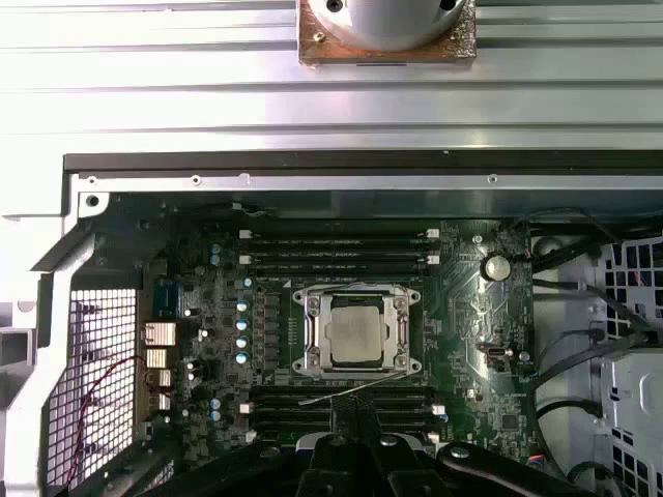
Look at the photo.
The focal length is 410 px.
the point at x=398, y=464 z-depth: 10.0cm
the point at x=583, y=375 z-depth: 24.0cm
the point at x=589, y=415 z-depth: 23.9cm
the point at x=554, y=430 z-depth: 23.9cm
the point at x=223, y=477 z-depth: 9.4cm
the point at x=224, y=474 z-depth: 9.5cm
